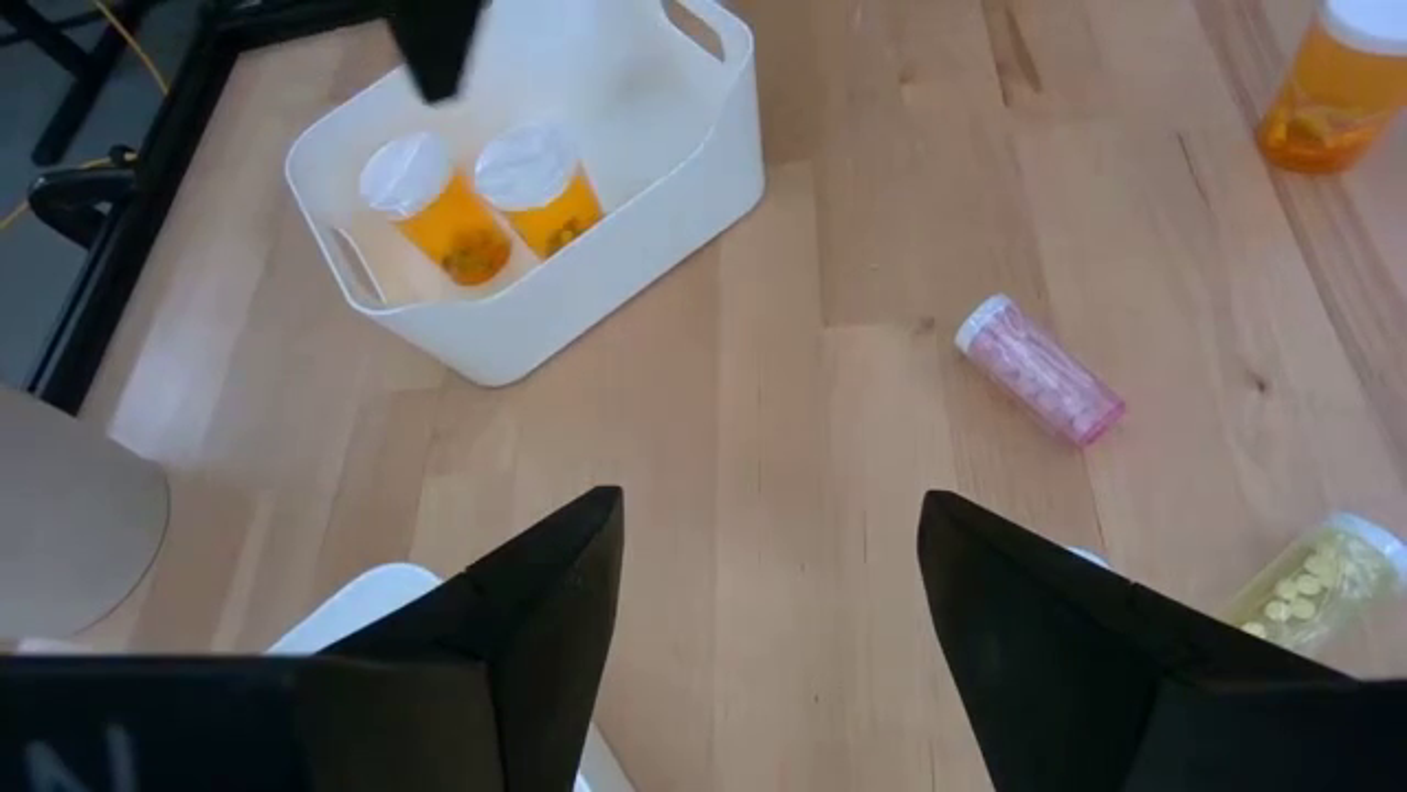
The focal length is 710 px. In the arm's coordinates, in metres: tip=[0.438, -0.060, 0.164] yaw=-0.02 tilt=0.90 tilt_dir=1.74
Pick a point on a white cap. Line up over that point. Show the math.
White cap: pixel (407, 172)
Where the gripper would land: (846, 690)
Error right in the image ≈ -0.172 m
Error up in the image ≈ 0.213 m
Image right, in the arm's axes = (cos(yaw), sin(yaw)) = (cos(-0.02), sin(-0.02)) = (1.000, -0.020)
Image up, in the arm's axes = (-sin(yaw), cos(yaw)) = (0.020, 1.000)
Move = error right * image right + error up * image up = -0.172 * (1.000, -0.020) + 0.213 * (0.020, 1.000) = (-0.168, 0.216) m
Goal = tip + move = (0.438, -0.060) + (-0.168, 0.216) = (0.270, 0.156) m
Length of the move = sqrt((-0.168)^2 + 0.216^2) = 0.274 m
Lined up to begin with (within 0.02 m)? 0.274 >= 0.02, so no
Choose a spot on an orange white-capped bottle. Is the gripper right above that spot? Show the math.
Orange white-capped bottle: pixel (1342, 97)
Where the gripper would land: (846, 690)
Error right in the image ≈ 0.203 m
Error up in the image ≈ 0.192 m
Image right, in the arm's axes = (cos(yaw), sin(yaw)) = (cos(-0.02), sin(-0.02)) = (1.000, -0.020)
Image up, in the arm's axes = (-sin(yaw), cos(yaw)) = (0.020, 1.000)
Move = error right * image right + error up * image up = 0.203 * (1.000, -0.020) + 0.192 * (0.020, 1.000) = (0.207, 0.188) m
Goal = tip + move = (0.438, -0.060) + (0.207, 0.188) = (0.645, 0.128) m
Length of the move = sqrt(0.207^2 + 0.188^2) = 0.280 m
Lined up (within 0.02 m)? 0.280 >= 0.02, so no
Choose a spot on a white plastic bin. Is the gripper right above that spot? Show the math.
White plastic bin: pixel (588, 64)
Where the gripper would land: (846, 690)
Error right in the image ≈ -0.113 m
Error up in the image ≈ 0.329 m
Image right, in the arm's axes = (cos(yaw), sin(yaw)) = (cos(-0.02), sin(-0.02)) = (1.000, -0.020)
Image up, in the arm's axes = (-sin(yaw), cos(yaw)) = (0.020, 1.000)
Move = error right * image right + error up * image up = -0.113 * (1.000, -0.020) + 0.329 * (0.020, 1.000) = (-0.106, 0.331) m
Goal = tip + move = (0.438, -0.060) + (-0.106, 0.331) = (0.332, 0.271) m
Length of the move = sqrt((-0.106)^2 + 0.331^2) = 0.348 m
Lined up (within 0.02 m)? 0.348 >= 0.02, so no
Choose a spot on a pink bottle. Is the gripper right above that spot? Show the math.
Pink bottle: pixel (1003, 342)
Where the gripper would land: (846, 690)
Error right in the image ≈ 0.072 m
Error up in the image ≈ 0.118 m
Image right, in the arm's axes = (cos(yaw), sin(yaw)) = (cos(-0.02), sin(-0.02)) = (1.000, -0.020)
Image up, in the arm's axes = (-sin(yaw), cos(yaw)) = (0.020, 1.000)
Move = error right * image right + error up * image up = 0.072 * (1.000, -0.020) + 0.118 * (0.020, 1.000) = (0.074, 0.117) m
Goal = tip + move = (0.438, -0.060) + (0.074, 0.117) = (0.512, 0.057) m
Length of the move = sqrt(0.074^2 + 0.117^2) = 0.138 m
Lined up (within 0.02 m)? 0.138 >= 0.02, so no
